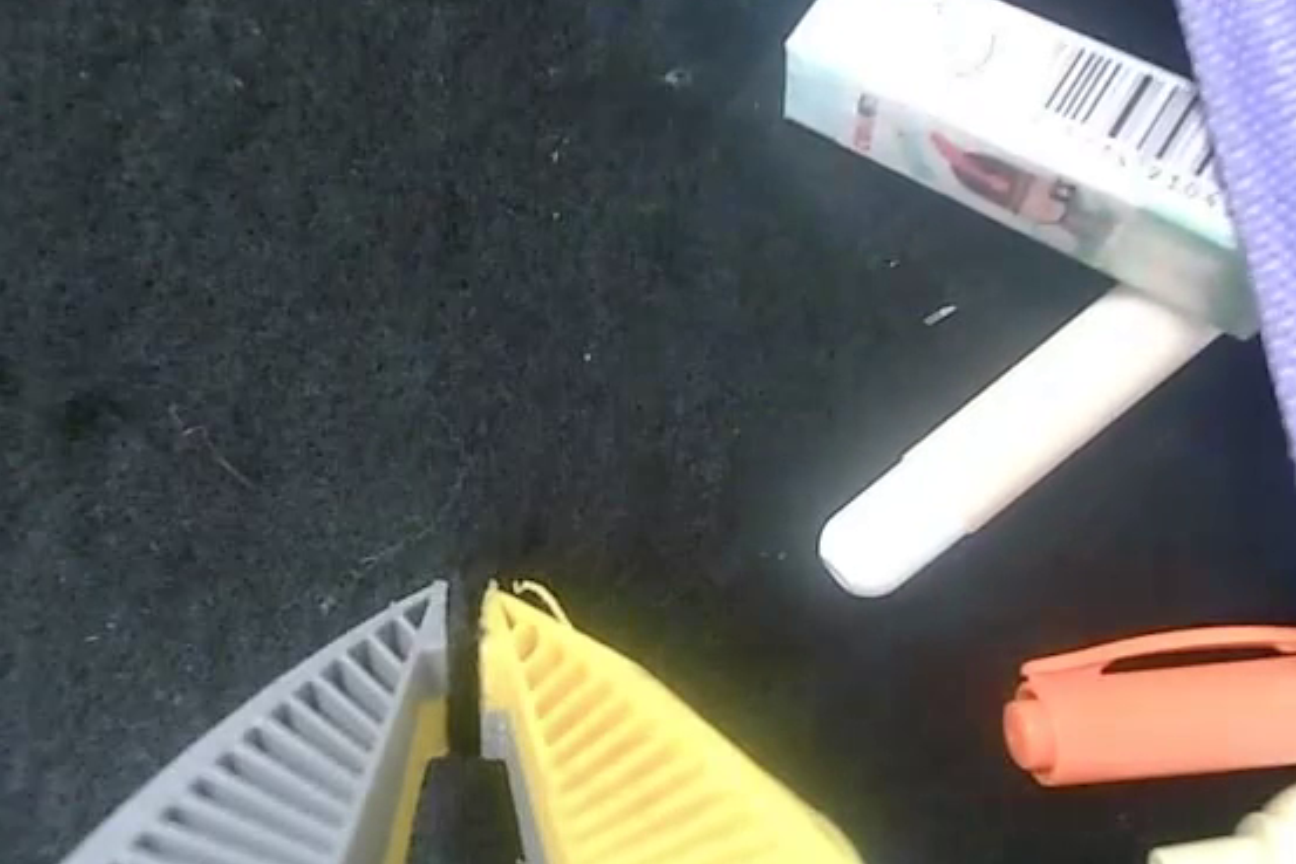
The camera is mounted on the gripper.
how wide the white pen located at (1015, 446) is? Measure in centimeters.
1.4 cm
From end to end, how long is the white pen located at (1015, 446)? Measure in centimeters.
5.7 cm
